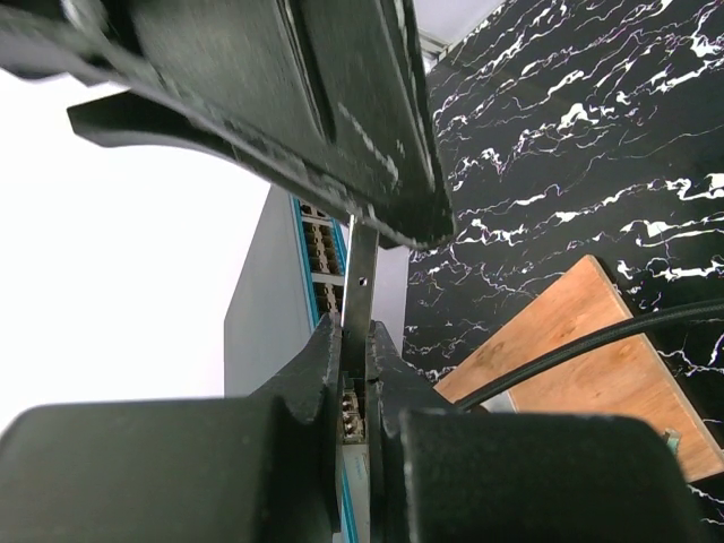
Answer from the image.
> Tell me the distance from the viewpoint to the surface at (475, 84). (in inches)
~28.6 in.
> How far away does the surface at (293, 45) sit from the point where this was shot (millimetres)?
~95 mm.
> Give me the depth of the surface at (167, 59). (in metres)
~0.091 m.
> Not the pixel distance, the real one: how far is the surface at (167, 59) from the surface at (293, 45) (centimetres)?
~2.6 cm.
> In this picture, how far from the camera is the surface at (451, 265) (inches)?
~27.5 in.
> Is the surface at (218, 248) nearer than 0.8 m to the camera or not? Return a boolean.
True
